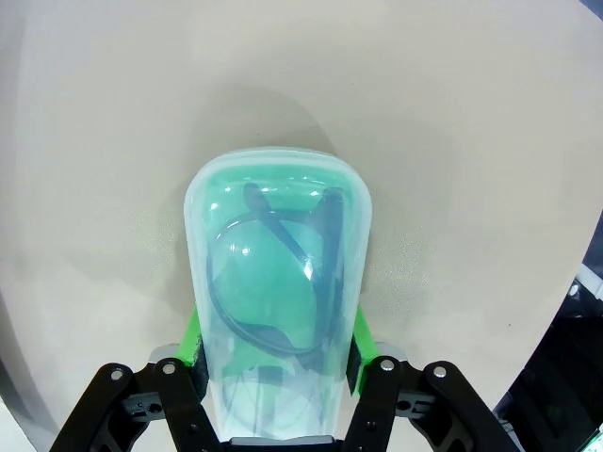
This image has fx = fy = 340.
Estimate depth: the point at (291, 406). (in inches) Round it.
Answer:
5 inches.
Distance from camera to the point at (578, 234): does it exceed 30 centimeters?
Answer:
No.
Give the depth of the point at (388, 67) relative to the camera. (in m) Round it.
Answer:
0.11 meters.
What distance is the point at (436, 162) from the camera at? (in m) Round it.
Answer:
0.13 meters.
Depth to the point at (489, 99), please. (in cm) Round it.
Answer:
12 centimeters.
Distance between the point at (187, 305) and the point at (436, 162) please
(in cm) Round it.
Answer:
13 centimeters.
